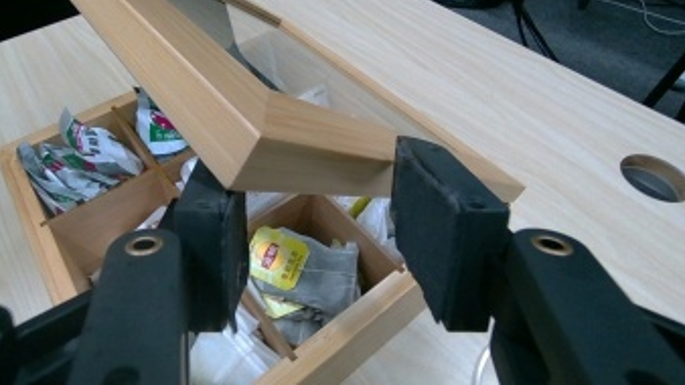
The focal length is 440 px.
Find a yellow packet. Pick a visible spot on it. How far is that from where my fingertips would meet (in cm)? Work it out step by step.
Where the fingertips would meet: pixel (315, 167), depth: about 11.2 cm
Yellow packet: pixel (276, 250), depth: about 24.4 cm
Forward = object depth - fingertip depth = 24.4 - 11.2 = 13.2 cm
Right of the fingertips: about -1.1 cm
Down from the fingertips: about 5.4 cm
Straight-line distance = sqrt(forward^2 + right^2 + down^2) = sqrt(13.2^2 + (-1.1)^2 + 5.4^2) = 14.3 cm
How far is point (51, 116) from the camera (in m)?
0.418
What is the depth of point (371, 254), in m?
0.239
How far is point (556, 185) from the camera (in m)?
0.351
